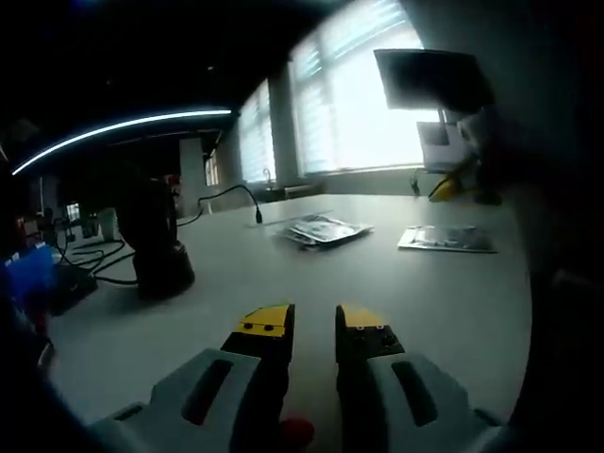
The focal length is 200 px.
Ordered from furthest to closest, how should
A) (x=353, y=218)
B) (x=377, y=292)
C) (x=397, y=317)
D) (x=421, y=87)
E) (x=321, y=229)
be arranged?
(x=421, y=87)
(x=353, y=218)
(x=321, y=229)
(x=377, y=292)
(x=397, y=317)

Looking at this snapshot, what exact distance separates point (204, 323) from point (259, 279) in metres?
0.109

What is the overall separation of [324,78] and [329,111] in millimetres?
420

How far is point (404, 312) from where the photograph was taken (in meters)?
0.147

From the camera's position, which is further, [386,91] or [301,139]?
[301,139]

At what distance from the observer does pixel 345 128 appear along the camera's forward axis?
172.6 centimetres

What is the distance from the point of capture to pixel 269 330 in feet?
0.272

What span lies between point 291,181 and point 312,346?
2.553 m

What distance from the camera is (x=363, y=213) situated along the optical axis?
2.038 feet

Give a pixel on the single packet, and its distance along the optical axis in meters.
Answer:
(446, 239), 0.291 meters

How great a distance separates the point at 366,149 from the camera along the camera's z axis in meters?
1.599

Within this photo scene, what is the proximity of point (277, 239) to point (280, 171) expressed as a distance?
2385 millimetres

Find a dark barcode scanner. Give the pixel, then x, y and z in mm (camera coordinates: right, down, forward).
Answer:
(156, 251), at (-187, 37, 192)

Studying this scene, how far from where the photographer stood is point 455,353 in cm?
8.4

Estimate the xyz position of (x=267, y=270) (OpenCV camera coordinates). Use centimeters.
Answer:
(-6.2, 7.5, 29.7)

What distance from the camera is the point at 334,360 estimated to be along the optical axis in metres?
0.111

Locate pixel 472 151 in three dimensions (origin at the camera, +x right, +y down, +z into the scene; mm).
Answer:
(282, -120, 240)

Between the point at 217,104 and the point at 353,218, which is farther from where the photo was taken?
the point at 217,104

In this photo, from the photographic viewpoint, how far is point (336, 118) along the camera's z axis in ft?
5.839
